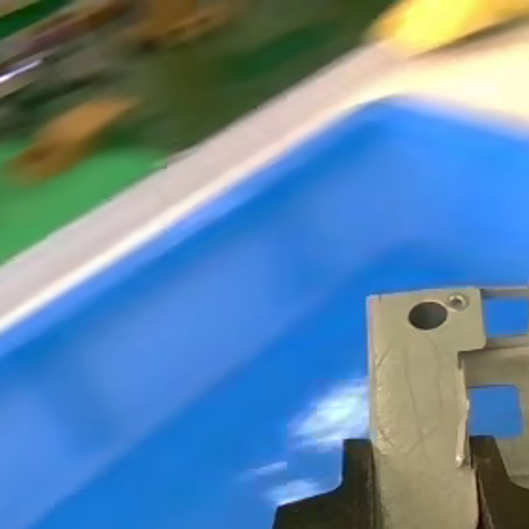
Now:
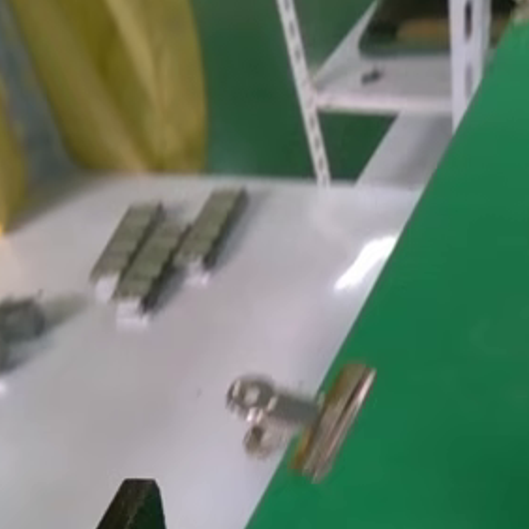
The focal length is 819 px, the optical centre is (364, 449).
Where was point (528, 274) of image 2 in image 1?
out of view
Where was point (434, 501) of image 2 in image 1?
out of view
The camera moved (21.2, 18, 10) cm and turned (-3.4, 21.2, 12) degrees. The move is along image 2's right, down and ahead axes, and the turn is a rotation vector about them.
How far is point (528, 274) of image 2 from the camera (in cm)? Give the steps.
In image 1: out of view, so can't triangulate
Estimated depth ≈ 45.4 cm
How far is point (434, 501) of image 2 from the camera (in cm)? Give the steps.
In image 1: out of view, so can't triangulate
Estimated depth ≈ 35.1 cm
